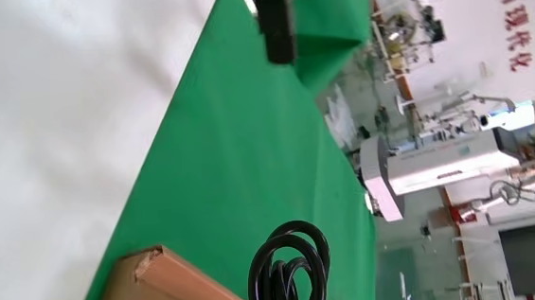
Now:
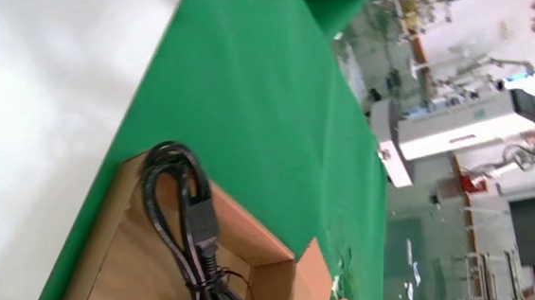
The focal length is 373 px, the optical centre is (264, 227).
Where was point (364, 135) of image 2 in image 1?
[352, 189]
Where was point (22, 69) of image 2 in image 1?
[28, 187]
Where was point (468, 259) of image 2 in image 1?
[461, 289]
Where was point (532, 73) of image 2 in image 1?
[514, 109]
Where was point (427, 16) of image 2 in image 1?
[411, 57]
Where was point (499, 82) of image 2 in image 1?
[483, 117]
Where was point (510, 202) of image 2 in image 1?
[500, 232]
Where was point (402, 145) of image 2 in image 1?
[392, 181]
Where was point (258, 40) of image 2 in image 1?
[248, 115]
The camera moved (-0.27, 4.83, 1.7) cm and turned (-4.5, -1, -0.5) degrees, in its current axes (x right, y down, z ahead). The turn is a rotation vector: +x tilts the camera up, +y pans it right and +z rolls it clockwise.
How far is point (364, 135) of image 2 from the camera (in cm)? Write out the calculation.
Same point in image 1: (352, 189)
Lens distortion: small
Without the rotation = (352, 189) rotated by (4.5, 1, 0.5) degrees = (360, 160)
Shift in y = 160 − 135 = 25 px
Pixels from centre = 160 − 227 = -67 px
Depth = (focal length × move down − pixels from centre × move ahead) ÷ shift = (373 × 4.83 − (-67) × 1.7) ÷ 25 = (1801.59 − (-113.9)) ÷ 25 = 1915.49 ÷ 25 = 76.6 cm
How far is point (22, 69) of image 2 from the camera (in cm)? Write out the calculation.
Same point in image 1: (28, 187)
Lens distortion: small
Without the rotation = (28, 187) rotated by (4.5, 1, 0.5) degrees = (35, 156)
Shift in y = 156 − 69 = 87 px
Pixels from centre = 156 − 227 = -71 px
Depth = (focal length × move down − pixels from centre × move ahead) ÷ shift = (373 × 4.83 − (-71) × 1.7) ÷ 87 = (1801.59 − (-120.7)) ÷ 87 = 1922.29 ÷ 87 = 22.1 cm
